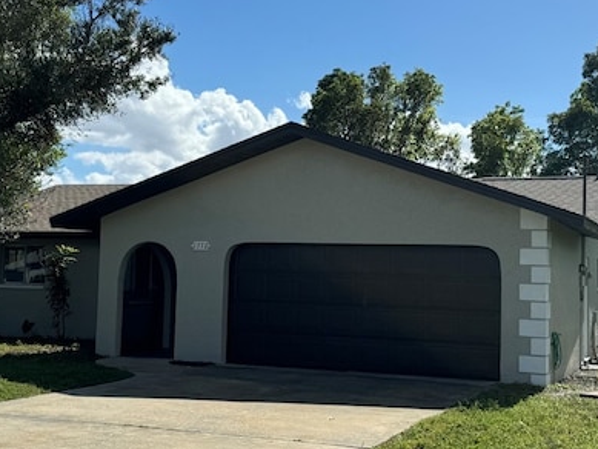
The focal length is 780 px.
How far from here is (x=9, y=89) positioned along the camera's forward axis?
14.7 meters

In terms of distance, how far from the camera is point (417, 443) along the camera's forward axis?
7.47 m

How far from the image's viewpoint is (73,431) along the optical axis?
27.0ft

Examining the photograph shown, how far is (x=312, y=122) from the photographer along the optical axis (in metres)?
36.7

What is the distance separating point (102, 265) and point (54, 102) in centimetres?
321

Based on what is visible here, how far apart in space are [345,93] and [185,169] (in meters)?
23.4

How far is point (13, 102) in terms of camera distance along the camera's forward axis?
14824 mm

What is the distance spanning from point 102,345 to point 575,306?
892 cm

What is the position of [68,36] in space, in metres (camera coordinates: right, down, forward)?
(-4.54, -3.72, 15.56)

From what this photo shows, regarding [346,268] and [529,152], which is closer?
[346,268]

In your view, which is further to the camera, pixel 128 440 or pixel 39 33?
pixel 39 33

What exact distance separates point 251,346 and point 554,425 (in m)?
6.46

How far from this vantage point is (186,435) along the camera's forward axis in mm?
8072

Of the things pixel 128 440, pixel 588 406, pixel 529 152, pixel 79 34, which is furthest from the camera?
pixel 529 152

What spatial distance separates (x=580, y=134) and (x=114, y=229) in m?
27.0

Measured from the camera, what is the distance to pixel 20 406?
977cm

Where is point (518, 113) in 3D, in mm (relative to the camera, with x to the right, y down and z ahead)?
(11315, -5736, 39859)

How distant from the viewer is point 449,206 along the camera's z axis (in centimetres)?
1237

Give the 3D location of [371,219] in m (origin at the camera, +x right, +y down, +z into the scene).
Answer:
(1.20, -0.09, 12.95)

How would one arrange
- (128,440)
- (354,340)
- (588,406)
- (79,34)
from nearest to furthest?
(128,440)
(588,406)
(354,340)
(79,34)

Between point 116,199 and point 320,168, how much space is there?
12.8ft

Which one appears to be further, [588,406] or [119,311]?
[119,311]

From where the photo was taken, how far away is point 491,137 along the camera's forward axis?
125ft
